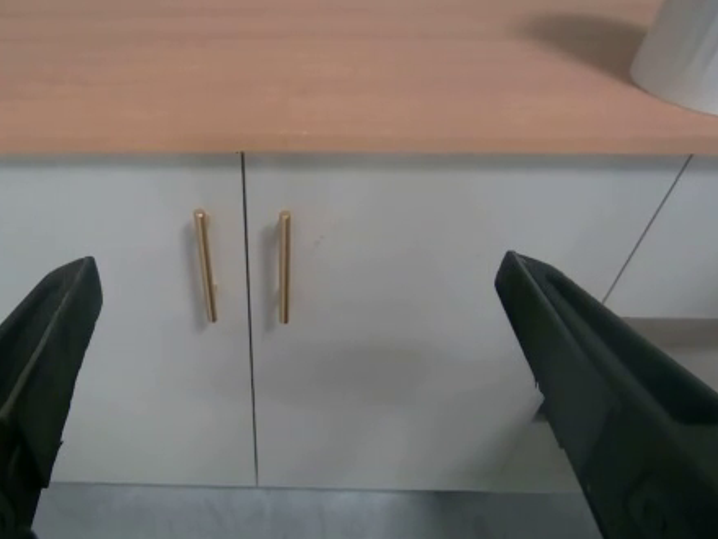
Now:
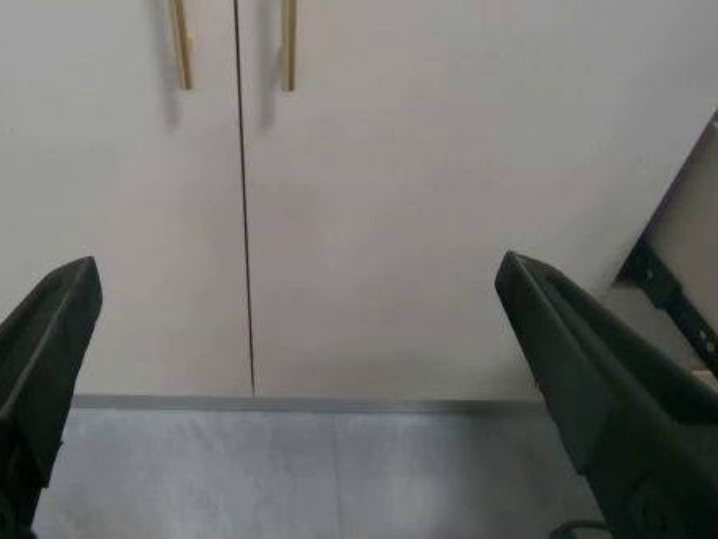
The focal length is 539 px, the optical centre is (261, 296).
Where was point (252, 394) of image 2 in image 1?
[255, 482]
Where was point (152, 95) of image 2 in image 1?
[186, 312]
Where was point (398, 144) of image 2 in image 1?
[365, 341]
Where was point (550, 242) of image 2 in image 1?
[484, 396]
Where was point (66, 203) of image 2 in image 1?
[117, 368]
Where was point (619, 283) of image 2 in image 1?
[540, 420]
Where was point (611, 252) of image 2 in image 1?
[530, 403]
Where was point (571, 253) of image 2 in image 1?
[501, 403]
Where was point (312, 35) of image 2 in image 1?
[301, 285]
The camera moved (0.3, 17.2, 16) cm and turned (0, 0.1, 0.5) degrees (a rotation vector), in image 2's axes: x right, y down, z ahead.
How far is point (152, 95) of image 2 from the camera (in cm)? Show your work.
Same point in image 1: (186, 312)
Lens distortion: small
With the camera's turn undone = (186, 312) rotated by (0, -0.1, -0.5) degrees = (185, 313)
Disparity in y = 313 - 95 = 218 px
Pixels from centre = 313 - 296 = 17 px
Depth = (focal length * move down - pixels from centre * move ahead) / disparity = (539 * 17.2 - 17 * 16) / 218 = (9270.8 - 272) / 218 = 8998.8 / 218 = 41.3 cm
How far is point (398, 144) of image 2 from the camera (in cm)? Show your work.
Same point in image 1: (365, 341)
Lens distortion: small
With the camera's turn undone = (365, 341) rotated by (0, -0.1, -0.5) degrees = (364, 340)
Disparity in y = 340 - 144 = 196 px
Pixels from centre = 340 - 296 = 44 px
Depth = (focal length * move down - pixels from centre * move ahead) / disparity = (539 * 17.2 - 44 * 16) / 196 = (9270.8 - 704) / 196 = 8566.8 / 196 = 43.7 cm
